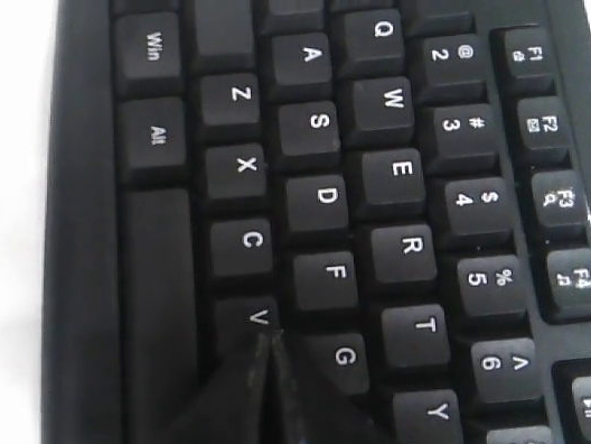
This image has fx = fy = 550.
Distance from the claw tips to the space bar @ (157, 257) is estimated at 1.7 inches.
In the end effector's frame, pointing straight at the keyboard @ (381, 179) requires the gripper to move up.
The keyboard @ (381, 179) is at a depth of 5.3 inches.
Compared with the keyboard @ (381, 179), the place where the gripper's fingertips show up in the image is lower.
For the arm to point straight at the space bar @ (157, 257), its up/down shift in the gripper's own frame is 1.0 inches up.
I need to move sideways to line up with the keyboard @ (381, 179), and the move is 1.1 inches to the right.
